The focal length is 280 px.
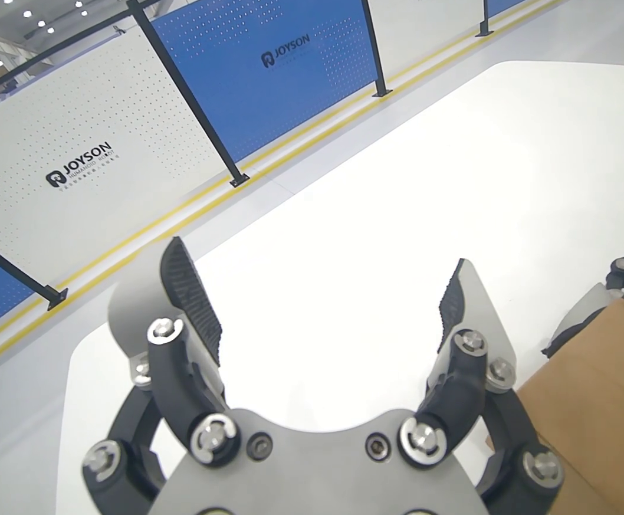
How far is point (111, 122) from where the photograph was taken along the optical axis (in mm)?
1567

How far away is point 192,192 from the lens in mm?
2036

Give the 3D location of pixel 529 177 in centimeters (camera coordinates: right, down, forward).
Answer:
(26.4, -9.6, 32.4)

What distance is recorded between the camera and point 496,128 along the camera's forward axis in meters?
0.411

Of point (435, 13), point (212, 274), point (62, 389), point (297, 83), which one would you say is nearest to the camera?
point (212, 274)

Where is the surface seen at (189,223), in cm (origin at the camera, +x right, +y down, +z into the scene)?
(-86.0, -23.7, 197.6)

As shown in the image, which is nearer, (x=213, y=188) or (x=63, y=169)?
(x=63, y=169)

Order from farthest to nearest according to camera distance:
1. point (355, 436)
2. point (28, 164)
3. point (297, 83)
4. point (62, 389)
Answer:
point (297, 83), point (28, 164), point (62, 389), point (355, 436)

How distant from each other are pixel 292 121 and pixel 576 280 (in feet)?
7.119

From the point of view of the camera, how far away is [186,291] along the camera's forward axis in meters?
0.097

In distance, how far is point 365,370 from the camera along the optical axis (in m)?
0.249

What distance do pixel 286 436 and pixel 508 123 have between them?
52.5 cm

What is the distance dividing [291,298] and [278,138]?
201.0 centimetres

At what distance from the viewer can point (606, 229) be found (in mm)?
247

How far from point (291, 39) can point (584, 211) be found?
2.135m

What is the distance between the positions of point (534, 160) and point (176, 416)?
17.68 inches

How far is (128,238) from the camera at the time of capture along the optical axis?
6.473 ft

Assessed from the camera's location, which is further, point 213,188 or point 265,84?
point 213,188

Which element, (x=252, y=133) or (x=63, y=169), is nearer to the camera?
(x=63, y=169)

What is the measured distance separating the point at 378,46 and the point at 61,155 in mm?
2330

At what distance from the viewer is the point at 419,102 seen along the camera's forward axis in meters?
2.008

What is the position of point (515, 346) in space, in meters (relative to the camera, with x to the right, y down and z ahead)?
(0.162, 0.071, 0.217)

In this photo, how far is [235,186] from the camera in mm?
2078
